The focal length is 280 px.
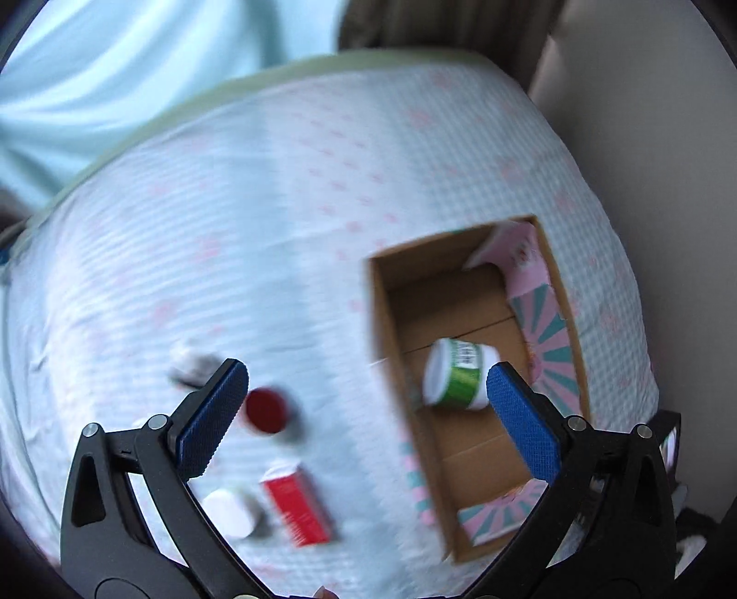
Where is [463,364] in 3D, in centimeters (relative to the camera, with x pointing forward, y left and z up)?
(24.5, -8.9, -7.3)

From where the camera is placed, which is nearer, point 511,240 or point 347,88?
point 511,240

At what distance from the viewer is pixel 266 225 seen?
0.323 m

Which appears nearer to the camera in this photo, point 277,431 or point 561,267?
point 277,431

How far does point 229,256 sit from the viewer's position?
313mm

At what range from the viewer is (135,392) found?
10.45 inches

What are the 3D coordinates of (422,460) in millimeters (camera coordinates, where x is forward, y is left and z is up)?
(185, -42, -133)

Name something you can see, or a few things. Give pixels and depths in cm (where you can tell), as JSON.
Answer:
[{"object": "red-capped bottle", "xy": [264, 411], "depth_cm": 24.4}, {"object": "red carton", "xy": [296, 505], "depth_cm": 22.0}, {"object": "blurred dark jar", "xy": [193, 367], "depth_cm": 24.2}, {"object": "white-lidded jar", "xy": [229, 513]}, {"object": "open cardboard box", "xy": [382, 318], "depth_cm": 21.0}, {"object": "pale wall", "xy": [645, 115]}]

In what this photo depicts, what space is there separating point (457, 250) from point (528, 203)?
180 mm

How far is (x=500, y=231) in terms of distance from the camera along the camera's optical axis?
0.796 ft

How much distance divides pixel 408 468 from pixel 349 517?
0.305 feet

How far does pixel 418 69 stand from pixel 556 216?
343 mm

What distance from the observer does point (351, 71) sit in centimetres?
38.5

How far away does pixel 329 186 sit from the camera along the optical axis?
0.335m

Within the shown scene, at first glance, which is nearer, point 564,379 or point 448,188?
point 564,379

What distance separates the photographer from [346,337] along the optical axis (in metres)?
0.296

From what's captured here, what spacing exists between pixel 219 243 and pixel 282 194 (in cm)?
10.0

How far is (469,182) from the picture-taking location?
0.342m
